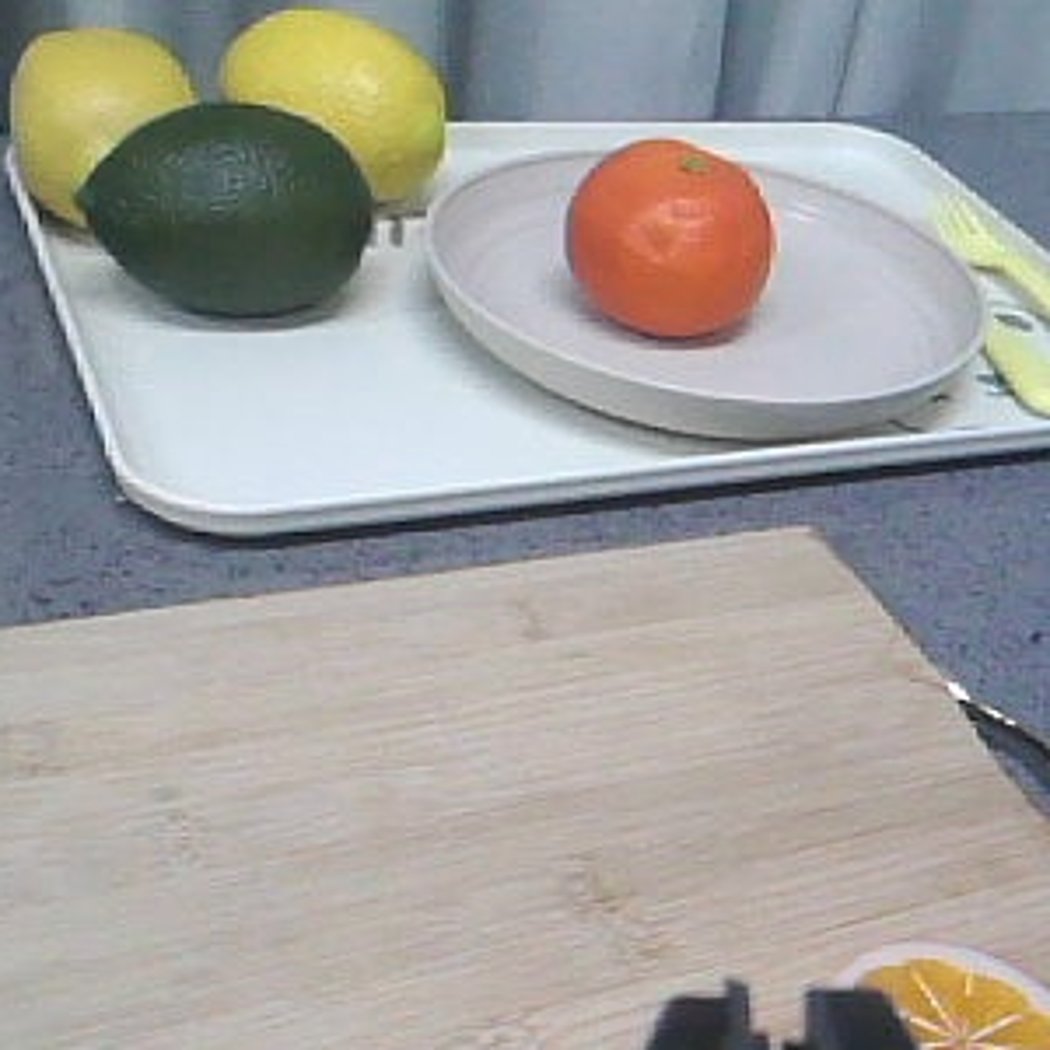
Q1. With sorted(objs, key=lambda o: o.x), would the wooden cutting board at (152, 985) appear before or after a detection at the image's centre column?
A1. Before.

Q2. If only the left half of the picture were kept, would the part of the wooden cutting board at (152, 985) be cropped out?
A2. No.

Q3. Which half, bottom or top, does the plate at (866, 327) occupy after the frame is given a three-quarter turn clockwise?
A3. Top.

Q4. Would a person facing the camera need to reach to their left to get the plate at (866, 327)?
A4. Yes.

